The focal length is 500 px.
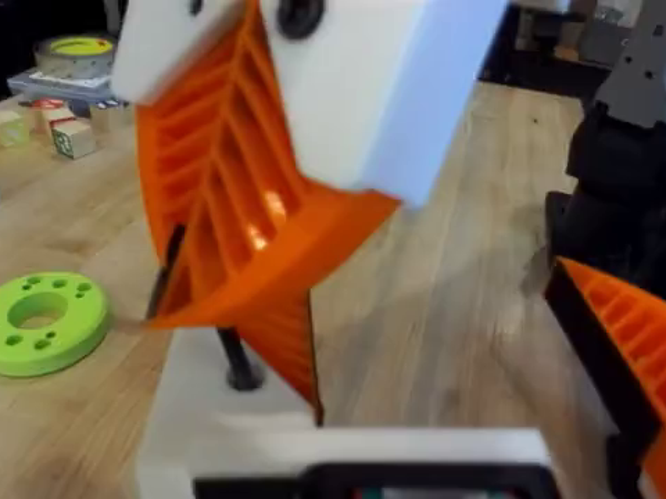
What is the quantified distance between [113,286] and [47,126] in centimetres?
28.0

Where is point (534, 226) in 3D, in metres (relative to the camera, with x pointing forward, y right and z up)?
(0.540, 0.212, 0.024)

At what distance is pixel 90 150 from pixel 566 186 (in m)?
0.56

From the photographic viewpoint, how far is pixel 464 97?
4.29 inches

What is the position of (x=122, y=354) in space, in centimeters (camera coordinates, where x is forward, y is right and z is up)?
(34.4, -14.6, -7.3)

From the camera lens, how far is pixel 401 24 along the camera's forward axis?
0.307 ft

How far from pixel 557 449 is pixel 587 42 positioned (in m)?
1.87

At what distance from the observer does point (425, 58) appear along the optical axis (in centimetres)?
9.6

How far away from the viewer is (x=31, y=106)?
64.6cm

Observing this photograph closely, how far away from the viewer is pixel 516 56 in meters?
1.88

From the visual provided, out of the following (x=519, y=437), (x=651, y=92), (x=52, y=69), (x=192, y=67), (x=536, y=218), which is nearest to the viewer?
(x=519, y=437)

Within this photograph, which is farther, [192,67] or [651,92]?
[651,92]

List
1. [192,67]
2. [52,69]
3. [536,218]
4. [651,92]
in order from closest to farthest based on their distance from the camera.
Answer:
[192,67] < [651,92] < [536,218] < [52,69]

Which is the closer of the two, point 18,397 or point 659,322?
point 659,322

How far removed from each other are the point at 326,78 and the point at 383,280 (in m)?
0.35

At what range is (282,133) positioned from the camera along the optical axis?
0.12 m

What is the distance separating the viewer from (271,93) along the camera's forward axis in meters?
0.12

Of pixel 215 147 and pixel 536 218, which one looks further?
pixel 536 218

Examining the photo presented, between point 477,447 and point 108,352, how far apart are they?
31.7 centimetres

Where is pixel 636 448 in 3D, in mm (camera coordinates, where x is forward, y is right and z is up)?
(169, 99, -65)

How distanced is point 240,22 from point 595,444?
1.096 ft

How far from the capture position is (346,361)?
0.36 m

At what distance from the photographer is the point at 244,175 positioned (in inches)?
4.98
